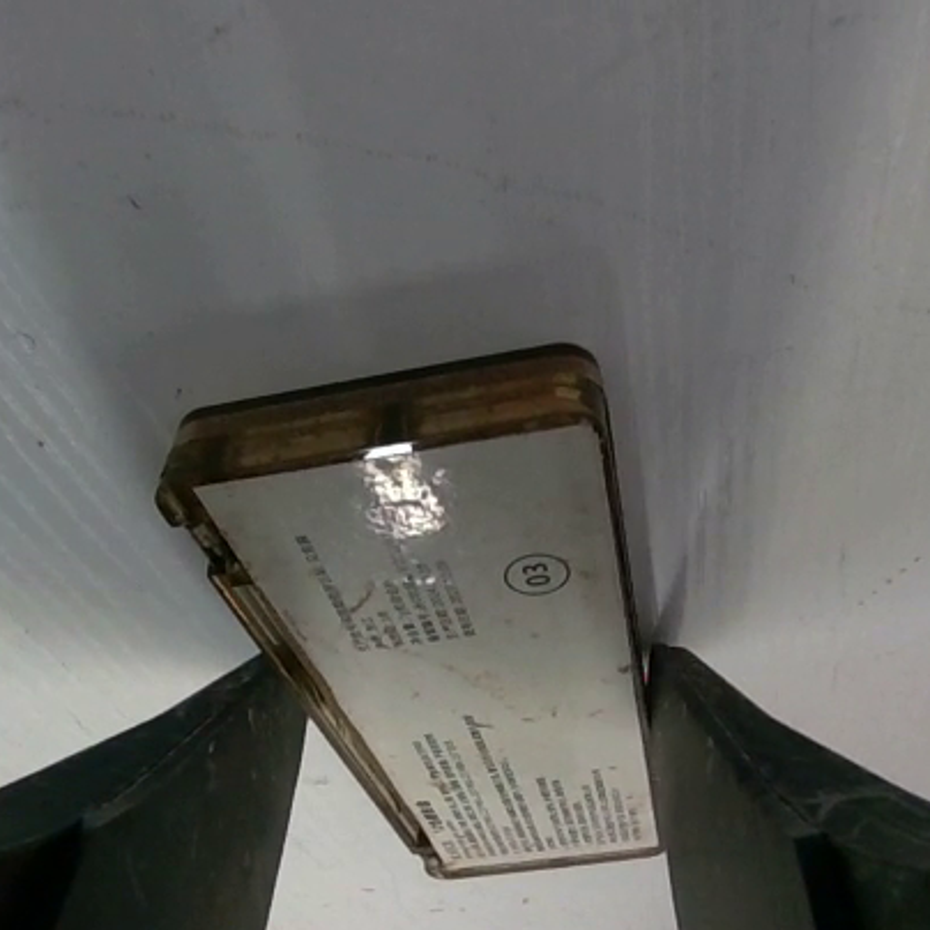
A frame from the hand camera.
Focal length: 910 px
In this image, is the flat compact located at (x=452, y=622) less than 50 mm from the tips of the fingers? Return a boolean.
True
